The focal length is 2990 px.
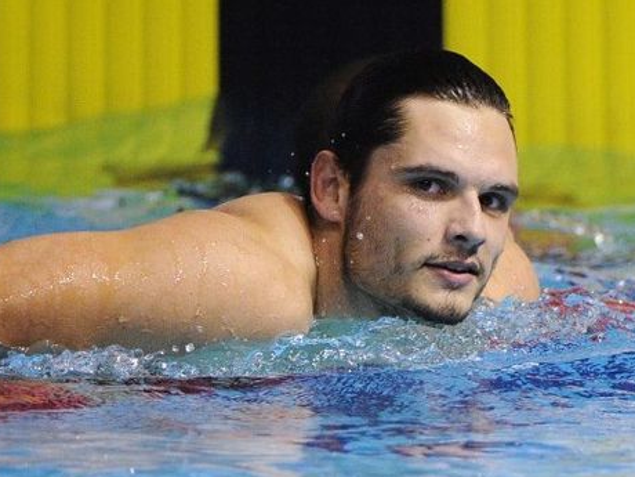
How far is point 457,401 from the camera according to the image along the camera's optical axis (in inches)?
169

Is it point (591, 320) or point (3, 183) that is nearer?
point (591, 320)

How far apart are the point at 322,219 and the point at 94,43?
4.16 metres

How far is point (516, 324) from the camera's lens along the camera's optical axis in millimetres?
5700

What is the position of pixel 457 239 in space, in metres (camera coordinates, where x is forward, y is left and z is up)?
(5.08, -0.24, 0.00)

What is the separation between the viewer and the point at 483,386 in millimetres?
4570

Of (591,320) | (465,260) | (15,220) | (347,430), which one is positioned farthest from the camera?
(15,220)

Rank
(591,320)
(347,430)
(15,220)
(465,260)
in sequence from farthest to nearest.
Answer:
(15,220), (591,320), (465,260), (347,430)

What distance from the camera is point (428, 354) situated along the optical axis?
504cm

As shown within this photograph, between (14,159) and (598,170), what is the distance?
1.83 metres

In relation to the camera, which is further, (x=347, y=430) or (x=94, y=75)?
(x=94, y=75)

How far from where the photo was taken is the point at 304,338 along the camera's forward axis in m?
5.02

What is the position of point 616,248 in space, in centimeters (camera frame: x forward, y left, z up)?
(868, -87, -3)

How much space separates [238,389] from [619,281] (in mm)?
3530

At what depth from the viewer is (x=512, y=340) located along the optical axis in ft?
18.0

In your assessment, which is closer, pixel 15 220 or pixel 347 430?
pixel 347 430

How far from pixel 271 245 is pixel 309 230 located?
0.35 metres

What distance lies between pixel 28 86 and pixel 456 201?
446 centimetres

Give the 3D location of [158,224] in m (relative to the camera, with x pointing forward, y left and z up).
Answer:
(4.95, 0.26, 0.02)

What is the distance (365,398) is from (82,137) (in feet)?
17.0

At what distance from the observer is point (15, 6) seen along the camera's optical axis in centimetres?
957

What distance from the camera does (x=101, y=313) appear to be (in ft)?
15.3

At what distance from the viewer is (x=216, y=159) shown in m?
9.32
